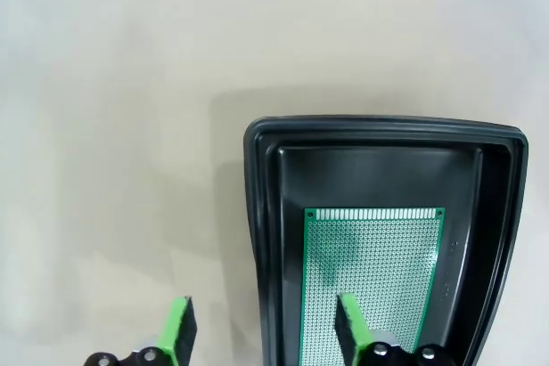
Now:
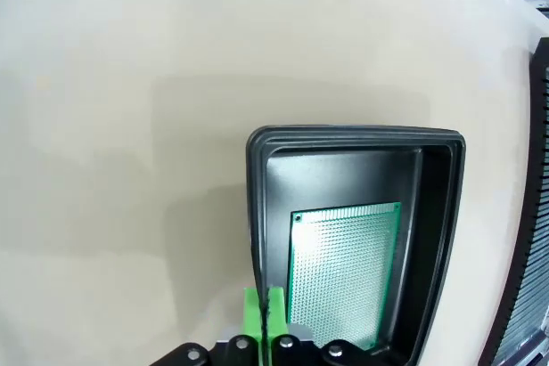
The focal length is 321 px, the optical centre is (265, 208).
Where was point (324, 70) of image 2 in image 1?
[344, 18]
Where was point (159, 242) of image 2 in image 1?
[149, 209]
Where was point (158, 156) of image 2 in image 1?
[149, 115]
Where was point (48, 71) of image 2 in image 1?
[56, 39]
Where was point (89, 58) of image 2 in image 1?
[90, 23]
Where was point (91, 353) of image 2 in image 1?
[85, 317]
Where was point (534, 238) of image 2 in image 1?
out of view
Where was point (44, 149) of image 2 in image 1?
[50, 110]
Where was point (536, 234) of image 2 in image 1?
out of view
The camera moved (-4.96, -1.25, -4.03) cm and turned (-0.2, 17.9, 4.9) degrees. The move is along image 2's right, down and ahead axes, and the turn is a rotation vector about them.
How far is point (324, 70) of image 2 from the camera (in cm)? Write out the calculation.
In image 1: (344, 18)
Lens distortion: too large to triangulate
Estimated depth ≈ 18.3 cm
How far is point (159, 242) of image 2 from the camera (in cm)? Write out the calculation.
In image 1: (149, 209)
Lens distortion: too large to triangulate
Estimated depth ≈ 18.0 cm
